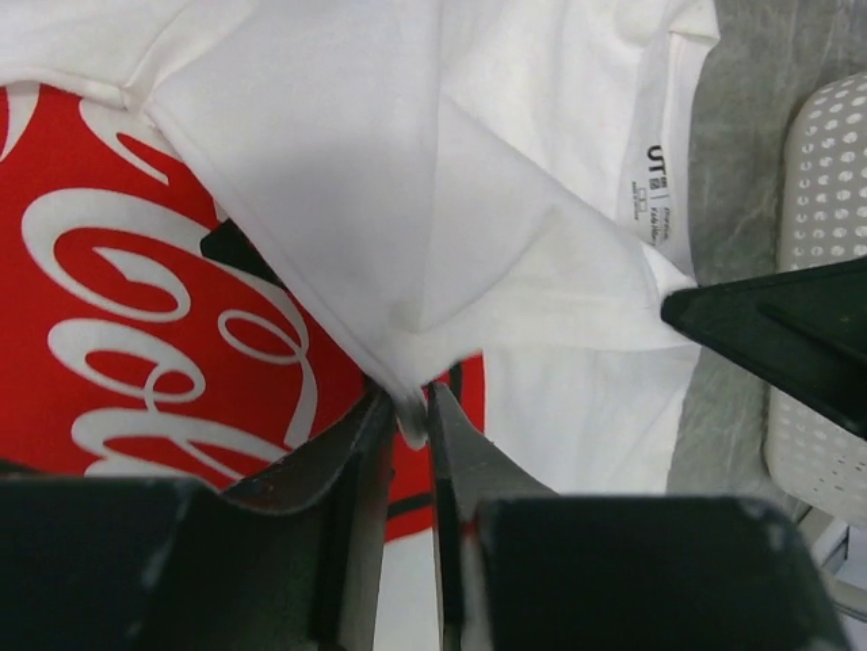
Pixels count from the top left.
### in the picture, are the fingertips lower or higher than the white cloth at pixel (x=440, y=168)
lower

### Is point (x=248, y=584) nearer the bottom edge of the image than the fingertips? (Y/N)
Y

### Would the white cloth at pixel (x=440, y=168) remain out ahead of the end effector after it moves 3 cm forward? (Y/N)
Y

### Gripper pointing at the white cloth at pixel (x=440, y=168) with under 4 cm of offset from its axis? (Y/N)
Y

